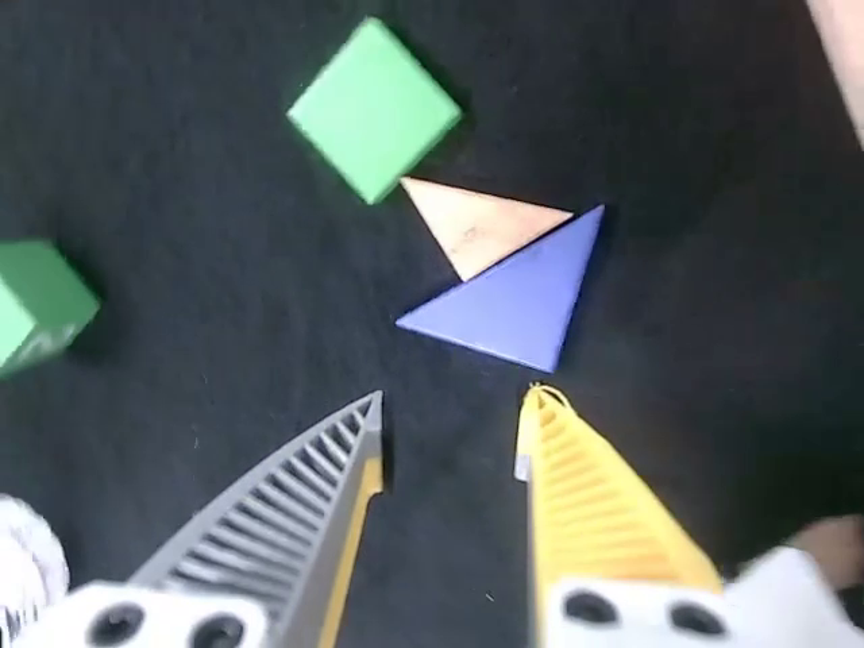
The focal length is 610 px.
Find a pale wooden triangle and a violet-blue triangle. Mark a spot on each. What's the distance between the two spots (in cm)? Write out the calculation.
Pale wooden triangle: pixel (475, 224), depth ~ 16.7 cm
Violet-blue triangle: pixel (520, 301), depth ~ 16.8 cm
Difference across the image ~ 2.4 cm
Depth difference = 16.8 - 16.7 = 0.1 cm
Straight-line distance = sqrt(difference across the image**2 + depth difference**2) = sqrt(2.4**2 + 0.1**2) = 2.4 cm
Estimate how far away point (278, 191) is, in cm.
18.2
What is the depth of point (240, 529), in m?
0.092
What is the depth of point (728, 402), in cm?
16.7
